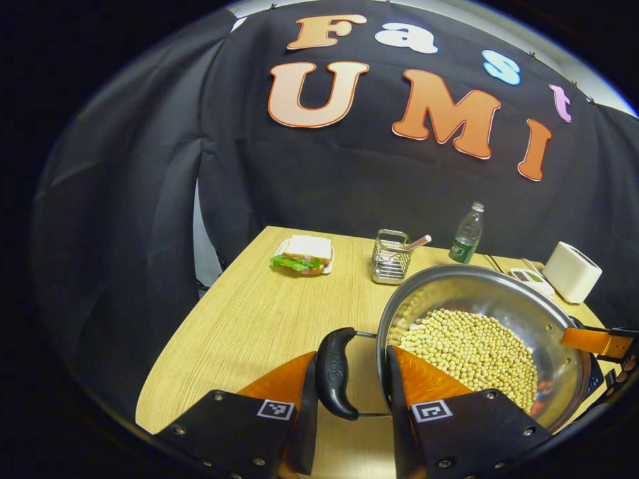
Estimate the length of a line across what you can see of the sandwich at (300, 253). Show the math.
Real size ≈ 10.2 cm
Endpoints: (283, 251), (331, 259)
Size in pixels = sqrt((331 - 283)^2 + (259 - 251)^2) = 49 px
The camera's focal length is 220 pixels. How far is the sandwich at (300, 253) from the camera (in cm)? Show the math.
Depth = focal length * real size / size in pixels = 220 * 10.2 / 49 = 45.8 cm
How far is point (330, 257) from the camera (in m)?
0.46
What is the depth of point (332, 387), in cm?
9.2
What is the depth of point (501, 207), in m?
0.67
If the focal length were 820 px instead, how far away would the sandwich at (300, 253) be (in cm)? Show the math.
Depth = focal length * real size / size in pixels = 820 * 10.2 / 49 = 170.7 cm
